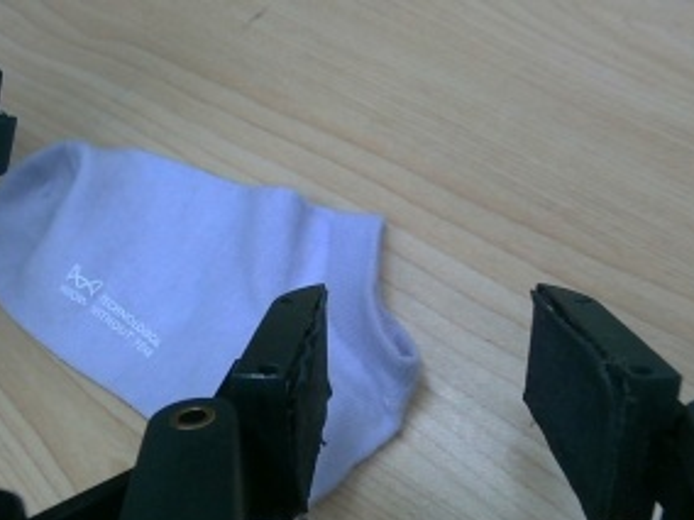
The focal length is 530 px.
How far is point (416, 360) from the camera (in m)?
0.139
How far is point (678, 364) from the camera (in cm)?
13.8
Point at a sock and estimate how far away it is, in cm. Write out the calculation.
Pixel: (147, 252)
Edge pixels: (143, 414), (257, 187)
Apparent size = √((257 - 143)² + (414 - 187)²) = 254 px
Physical size ≈ 8.0 cm
Distance = focal length · physical size / apparent size = 530 · 8.0 / 254 = 16.7 cm
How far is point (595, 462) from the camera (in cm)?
7.8
